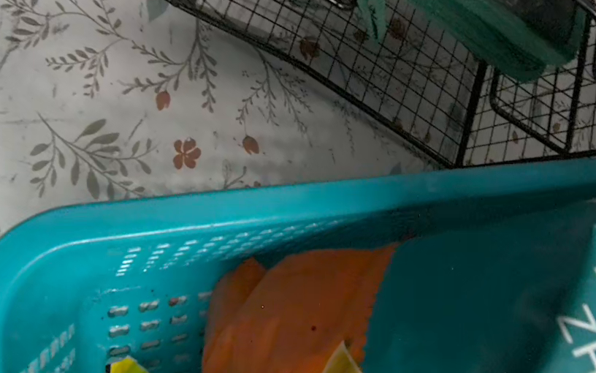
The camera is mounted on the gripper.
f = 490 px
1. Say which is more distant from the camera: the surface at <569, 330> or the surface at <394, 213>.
The surface at <394, 213>.
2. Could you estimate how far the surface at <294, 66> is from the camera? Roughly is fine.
0.31 meters.
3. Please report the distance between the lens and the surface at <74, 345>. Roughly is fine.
0.24 meters.
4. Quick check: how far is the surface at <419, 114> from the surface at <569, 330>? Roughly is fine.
0.23 meters.
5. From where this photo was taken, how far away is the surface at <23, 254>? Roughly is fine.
0.15 meters.
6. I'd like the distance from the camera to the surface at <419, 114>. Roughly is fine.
0.35 meters.
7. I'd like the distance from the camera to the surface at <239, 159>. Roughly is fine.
0.29 meters.
